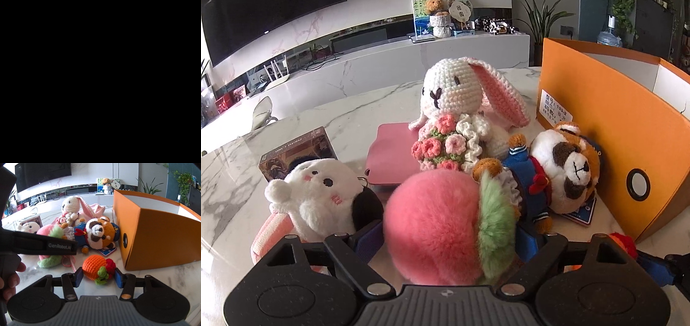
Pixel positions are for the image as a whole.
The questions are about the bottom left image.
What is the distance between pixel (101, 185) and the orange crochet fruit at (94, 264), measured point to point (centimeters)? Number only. 169.7
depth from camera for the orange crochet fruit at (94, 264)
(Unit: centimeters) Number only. 12.1
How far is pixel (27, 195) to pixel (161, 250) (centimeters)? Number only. 228.4
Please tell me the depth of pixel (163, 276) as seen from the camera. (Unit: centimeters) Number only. 15.4
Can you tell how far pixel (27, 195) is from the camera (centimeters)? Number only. 131.9
